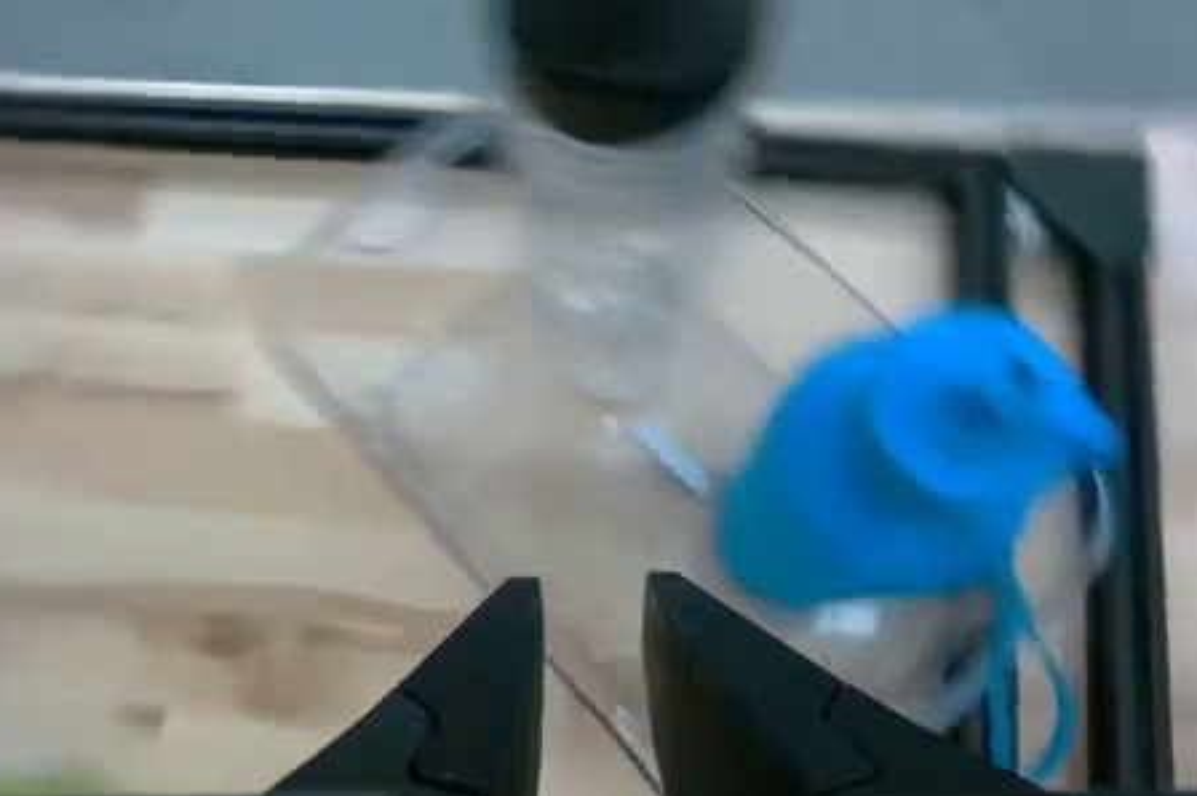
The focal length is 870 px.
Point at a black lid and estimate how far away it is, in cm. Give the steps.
Location: (623, 65)
Endpoints: (511, 72), (741, 72)
Size in pixels = 741 − 511 = 230 px
True size ≈ 5.7 cm
Depth = focal length × true size / size in pixels = 870 × 5.7 / 230 = 21.6 cm
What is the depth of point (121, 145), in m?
0.453
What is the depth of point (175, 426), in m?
0.412
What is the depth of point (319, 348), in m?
0.415
